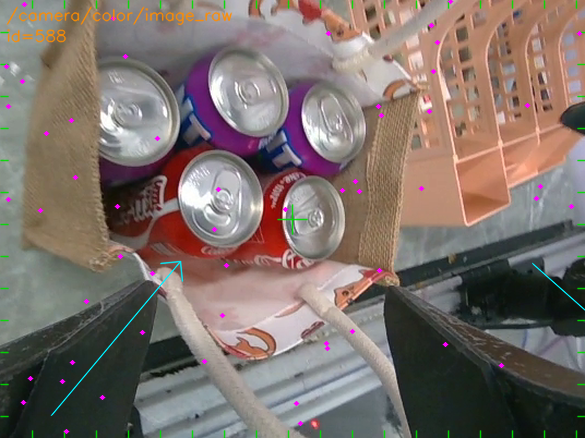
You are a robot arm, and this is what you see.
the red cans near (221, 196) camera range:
23.3 centimeters
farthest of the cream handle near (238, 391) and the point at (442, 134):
the point at (442, 134)
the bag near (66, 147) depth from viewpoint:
19.0 centimeters
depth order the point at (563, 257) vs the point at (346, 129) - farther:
the point at (563, 257)
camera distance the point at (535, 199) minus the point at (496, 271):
9.1 centimeters
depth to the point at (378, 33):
43.8 centimeters
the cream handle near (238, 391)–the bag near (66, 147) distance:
13.3 centimeters
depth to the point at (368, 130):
30.5 centimeters
